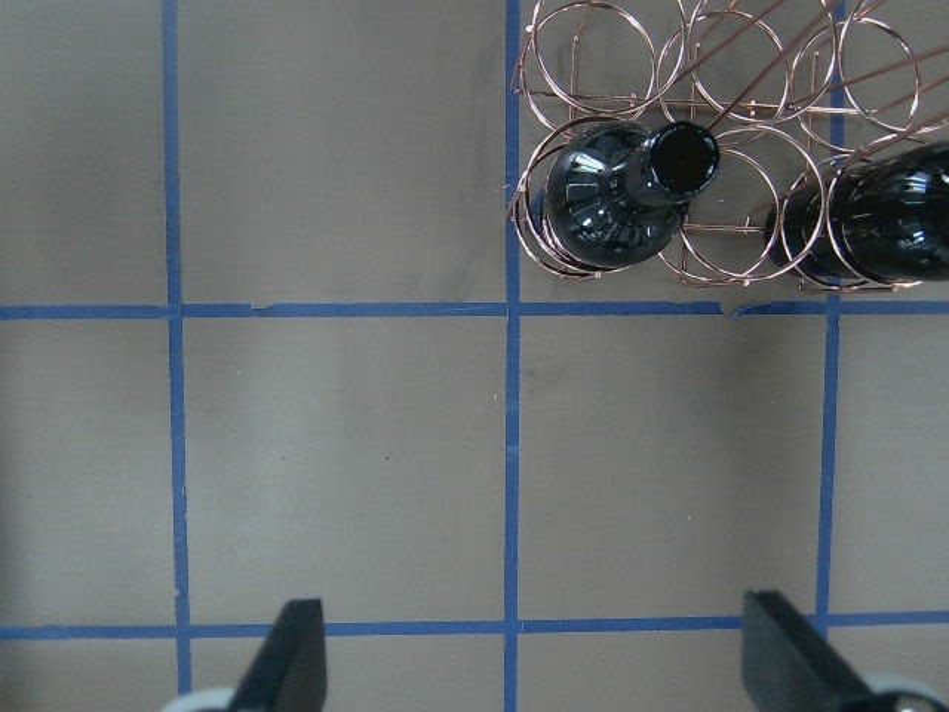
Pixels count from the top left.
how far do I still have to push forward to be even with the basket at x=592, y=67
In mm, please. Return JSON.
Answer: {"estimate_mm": 354}
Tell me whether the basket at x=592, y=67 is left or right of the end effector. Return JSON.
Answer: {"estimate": "right"}
